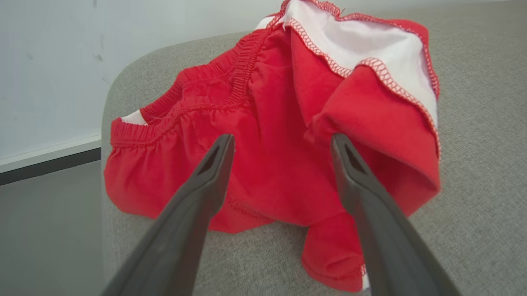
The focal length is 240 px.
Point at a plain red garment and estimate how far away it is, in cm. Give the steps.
Position in the image: (281, 86)
Opposite edges: (249, 229), (331, 3)
Size in the image = √((331 - 249)² + (229 - 3)²) = 240 px
True size ≈ 15.3 cm
Depth = focal length · true size / size in the image = 240 · 15.3 / 240 = 15.3 cm
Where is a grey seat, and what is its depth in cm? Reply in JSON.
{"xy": [520, 136], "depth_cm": 18.6}
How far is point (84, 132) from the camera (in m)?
0.482
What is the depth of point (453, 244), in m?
0.138
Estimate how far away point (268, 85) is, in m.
0.151
